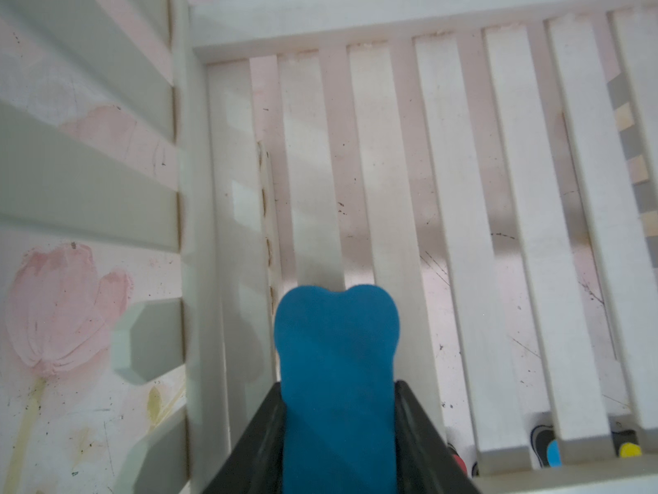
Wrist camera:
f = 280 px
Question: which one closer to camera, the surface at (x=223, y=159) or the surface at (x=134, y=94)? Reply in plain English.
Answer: Of the surface at (x=223, y=159) and the surface at (x=134, y=94), the camera is closer to the surface at (x=134, y=94).

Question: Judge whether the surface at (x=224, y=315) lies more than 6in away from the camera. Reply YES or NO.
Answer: NO.

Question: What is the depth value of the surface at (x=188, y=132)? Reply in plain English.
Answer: From the viewpoint of this photo, the surface at (x=188, y=132) is 4.2in away.

